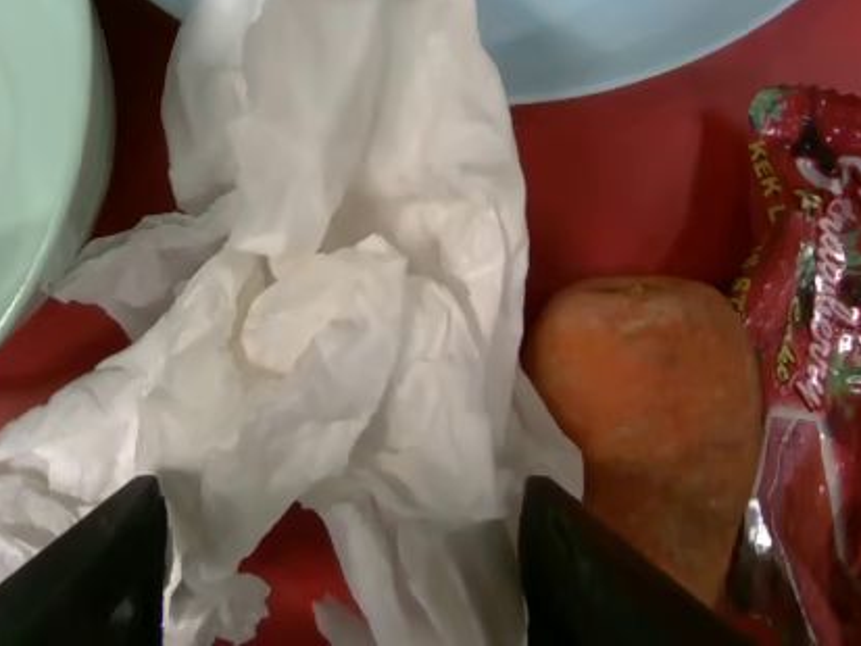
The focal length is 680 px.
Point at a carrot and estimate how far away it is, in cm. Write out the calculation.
Pixel: (643, 371)
Edge pixels: (607, 280), (727, 567)
Size in the image = √((727 - 607)² + (567 - 280)²) = 311 px
Real size ≈ 4.9 cm
Distance = focal length × real size / size in the image = 680 × 4.9 / 311 = 10.7 cm
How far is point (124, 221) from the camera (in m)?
0.13
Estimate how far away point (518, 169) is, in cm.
9.4
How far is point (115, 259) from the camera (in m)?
0.12
